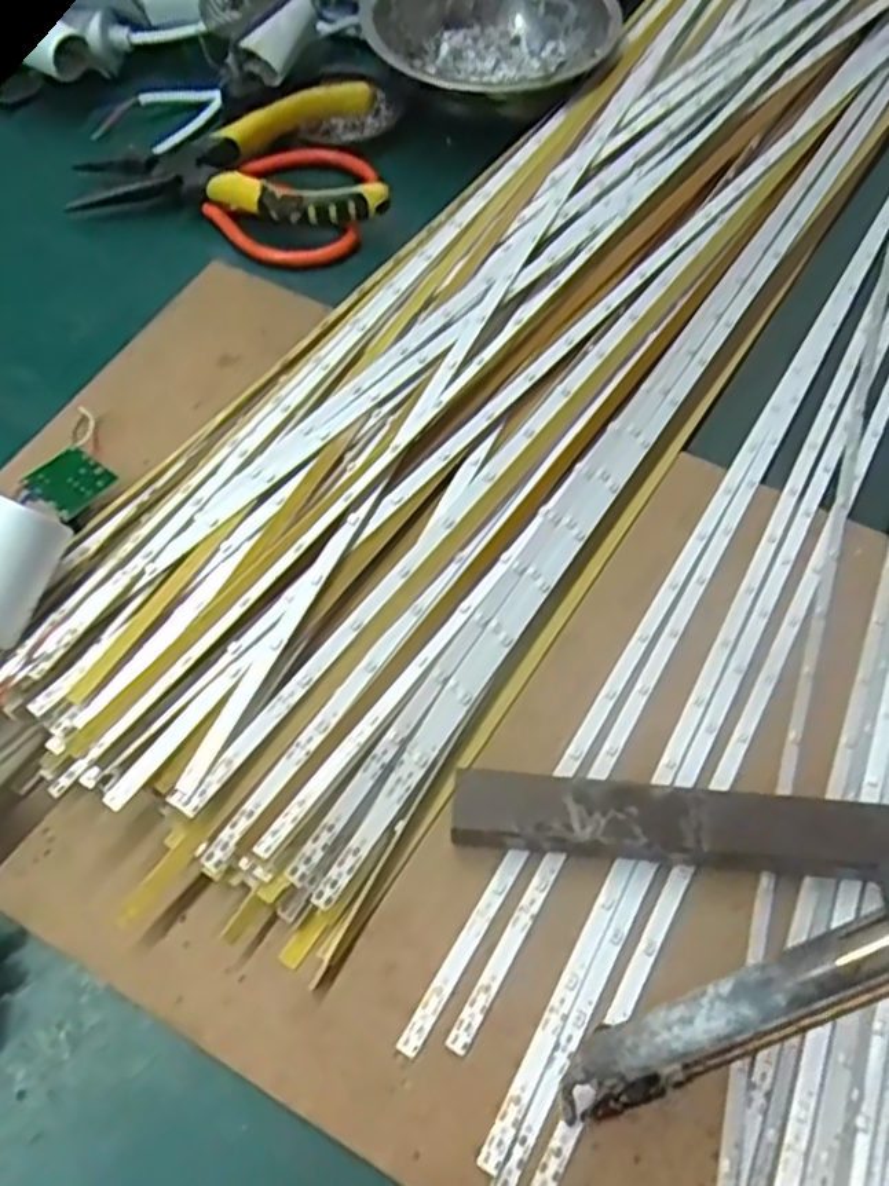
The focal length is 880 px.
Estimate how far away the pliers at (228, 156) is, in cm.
42.4
